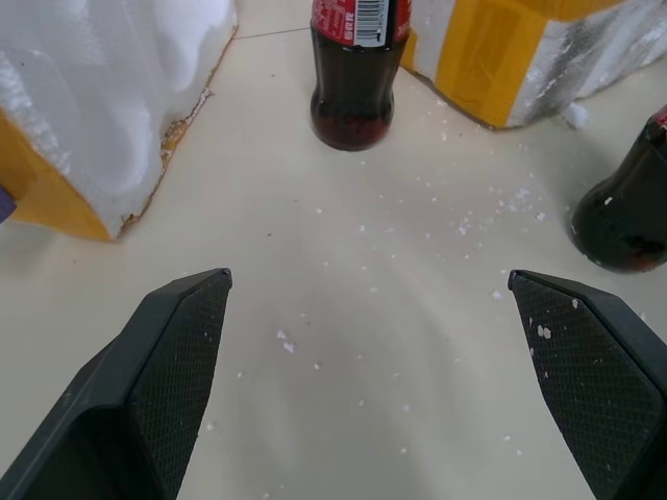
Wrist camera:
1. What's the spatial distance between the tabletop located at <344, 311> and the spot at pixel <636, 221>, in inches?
~6.2 inches
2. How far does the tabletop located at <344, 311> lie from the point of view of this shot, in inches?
~8.4 inches
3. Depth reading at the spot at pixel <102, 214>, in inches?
~8.6 inches
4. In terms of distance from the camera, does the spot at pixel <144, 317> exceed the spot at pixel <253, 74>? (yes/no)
no
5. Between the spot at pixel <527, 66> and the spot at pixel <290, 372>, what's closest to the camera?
the spot at pixel <290, 372>
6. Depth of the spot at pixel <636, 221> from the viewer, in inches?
~8.3 inches
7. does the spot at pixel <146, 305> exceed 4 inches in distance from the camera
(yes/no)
no
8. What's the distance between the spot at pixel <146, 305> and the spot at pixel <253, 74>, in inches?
~11.3 inches
